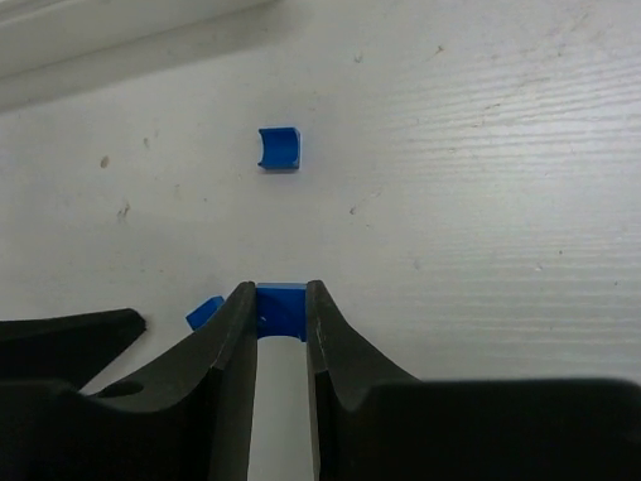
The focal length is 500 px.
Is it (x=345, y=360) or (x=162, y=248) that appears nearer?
(x=345, y=360)

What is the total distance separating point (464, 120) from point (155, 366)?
6.13 inches

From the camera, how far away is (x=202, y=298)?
222 millimetres

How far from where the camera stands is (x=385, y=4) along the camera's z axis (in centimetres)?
20.5

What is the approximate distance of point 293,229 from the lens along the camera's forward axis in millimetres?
213

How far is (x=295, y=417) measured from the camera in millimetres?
211

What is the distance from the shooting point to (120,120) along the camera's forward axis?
0.770 ft

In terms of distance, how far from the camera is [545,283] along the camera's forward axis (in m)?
0.19

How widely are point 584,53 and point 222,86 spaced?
5.79 inches

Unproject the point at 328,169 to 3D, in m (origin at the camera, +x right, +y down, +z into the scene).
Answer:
(0.003, -0.030, 0.209)

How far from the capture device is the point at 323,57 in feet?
0.69

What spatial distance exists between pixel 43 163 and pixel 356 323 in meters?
0.18

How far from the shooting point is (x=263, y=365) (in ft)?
0.70

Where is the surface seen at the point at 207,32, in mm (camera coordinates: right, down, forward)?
(-52, -96, 224)

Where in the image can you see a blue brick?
(283,313)

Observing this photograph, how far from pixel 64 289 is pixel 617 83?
255 mm

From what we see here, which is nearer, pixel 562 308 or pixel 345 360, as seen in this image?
pixel 345 360

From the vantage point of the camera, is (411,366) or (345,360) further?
(411,366)
